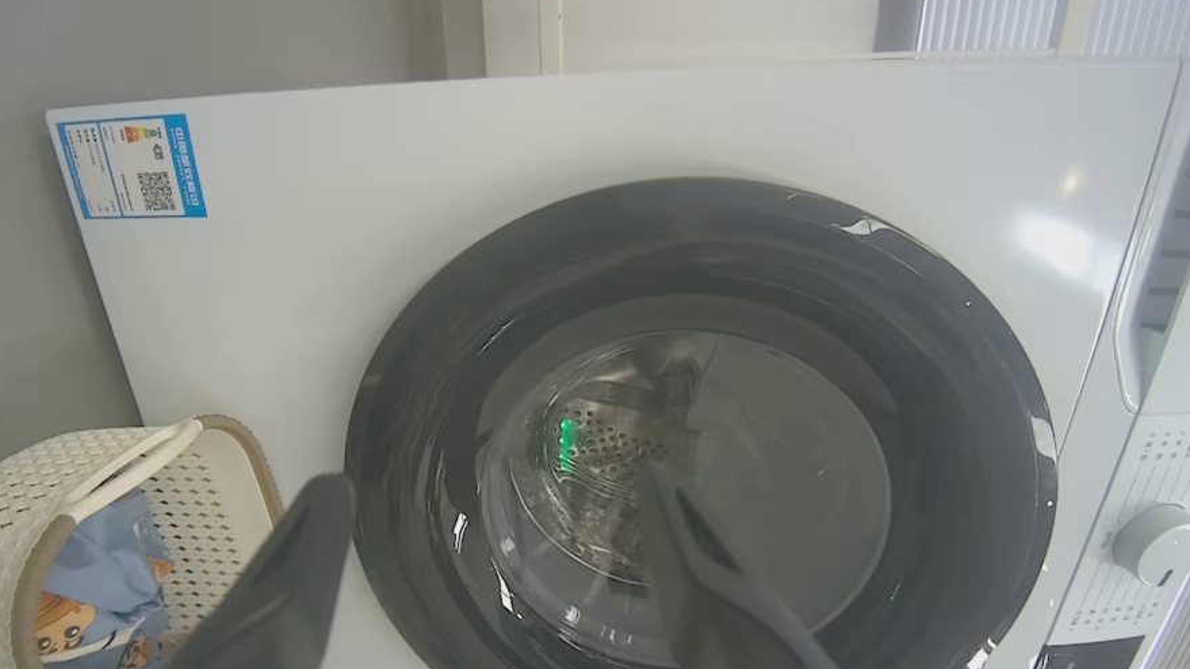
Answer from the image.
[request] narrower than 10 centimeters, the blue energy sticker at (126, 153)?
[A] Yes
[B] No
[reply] A
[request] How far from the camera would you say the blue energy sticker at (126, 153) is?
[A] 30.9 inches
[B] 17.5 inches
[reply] B
